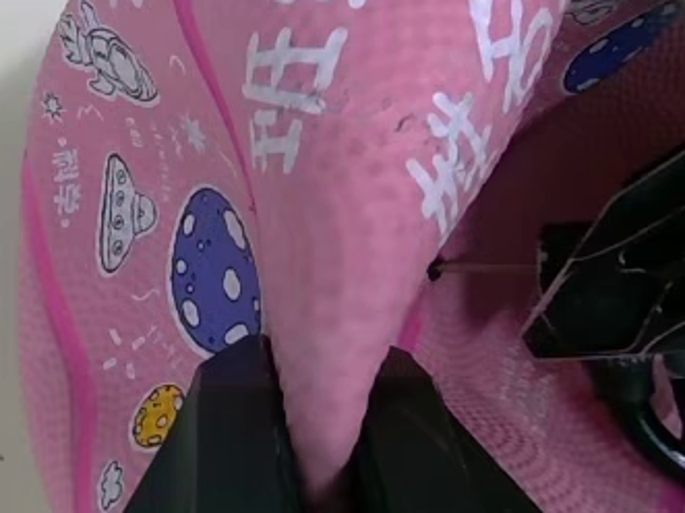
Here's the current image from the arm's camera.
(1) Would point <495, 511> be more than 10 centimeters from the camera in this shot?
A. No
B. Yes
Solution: A
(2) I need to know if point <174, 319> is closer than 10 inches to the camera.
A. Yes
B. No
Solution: A
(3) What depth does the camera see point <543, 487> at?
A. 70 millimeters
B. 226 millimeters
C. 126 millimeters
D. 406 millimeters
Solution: C
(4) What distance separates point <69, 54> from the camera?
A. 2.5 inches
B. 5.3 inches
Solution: B
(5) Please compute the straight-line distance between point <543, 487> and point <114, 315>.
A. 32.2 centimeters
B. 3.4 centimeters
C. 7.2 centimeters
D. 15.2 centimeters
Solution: C
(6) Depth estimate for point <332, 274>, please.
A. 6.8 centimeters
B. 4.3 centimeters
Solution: A
